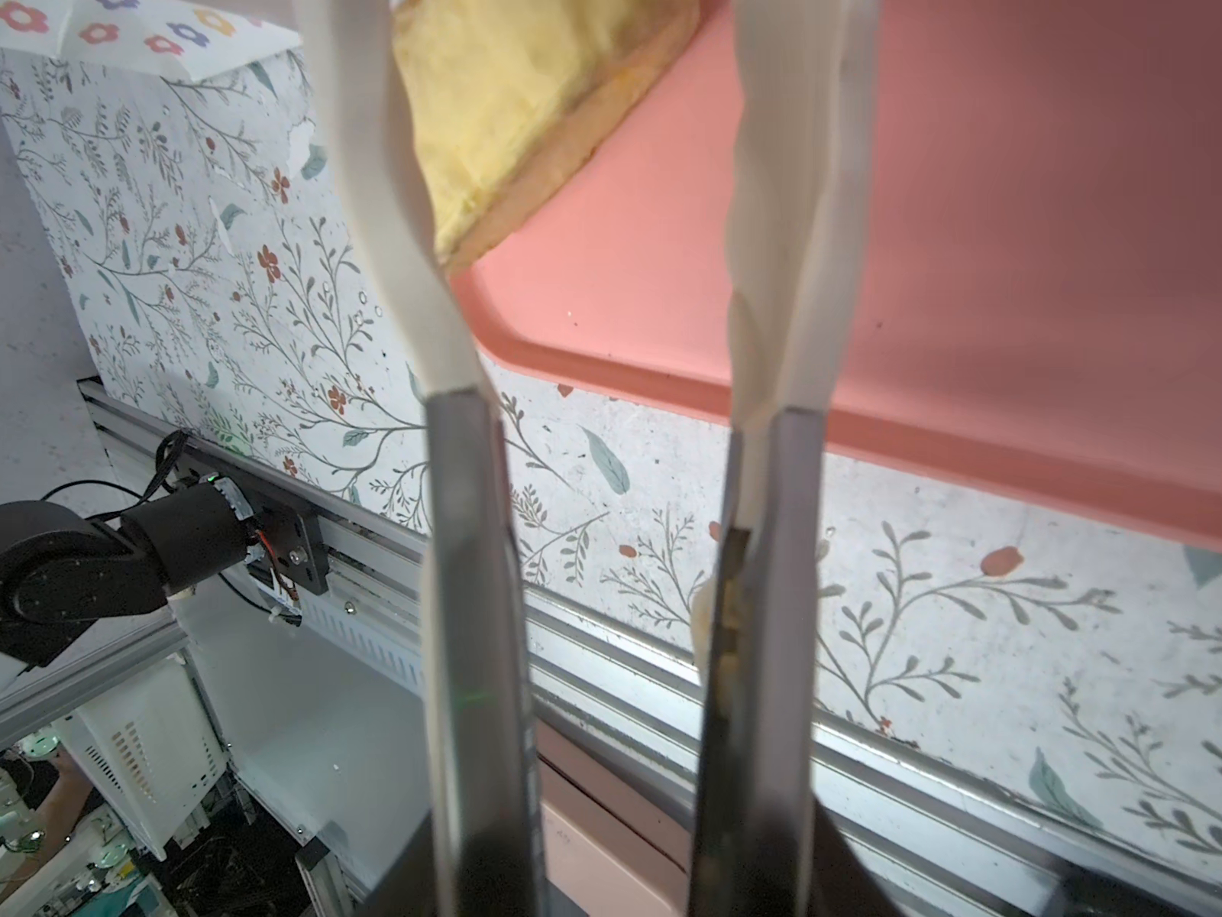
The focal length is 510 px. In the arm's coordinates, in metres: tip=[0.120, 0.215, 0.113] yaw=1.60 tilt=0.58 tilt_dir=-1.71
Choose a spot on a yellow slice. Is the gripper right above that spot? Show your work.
Yellow slice: pixel (528, 119)
Going straight down, the gripper lands at: (783, 506)
Error right in the picture ≈ -0.052 m
Error up in the picture ≈ 0.104 m
Picture right, in the arm's axes = (cos(yaw), sin(yaw)) = (cos(1.60), sin(1.60)) = (-0.029, 1.000)
Picture up, in the arm's axes = (-sin(yaw), cos(yaw)) = (-1.000, -0.029)
Move = error right × picture right + error up × picture up = -0.052 × (-0.029, 1.000) + 0.104 × (-1.000, -0.029) = (-0.102, -0.055) m
Goal = tip + move = (0.120, 0.215) + (-0.102, -0.055) = (0.018, 0.160) m
Length of the move = √((-0.102)² + (-0.055)²) = 0.116 m
Lined up (within 0.02 m)? 0.116 ≥ 0.02, so no
